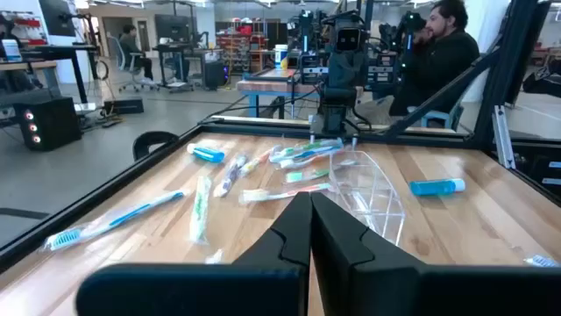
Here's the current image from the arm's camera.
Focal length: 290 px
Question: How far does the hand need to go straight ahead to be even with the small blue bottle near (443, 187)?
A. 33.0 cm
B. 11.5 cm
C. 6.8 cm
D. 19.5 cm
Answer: A. 33.0 cm

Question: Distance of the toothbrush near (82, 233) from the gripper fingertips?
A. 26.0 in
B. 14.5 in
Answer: B. 14.5 in

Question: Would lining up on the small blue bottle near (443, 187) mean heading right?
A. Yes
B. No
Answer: A. Yes

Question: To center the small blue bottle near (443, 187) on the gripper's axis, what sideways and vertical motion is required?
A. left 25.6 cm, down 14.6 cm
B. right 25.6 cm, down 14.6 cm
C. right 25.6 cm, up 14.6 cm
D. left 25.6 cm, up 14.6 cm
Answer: B. right 25.6 cm, down 14.6 cm

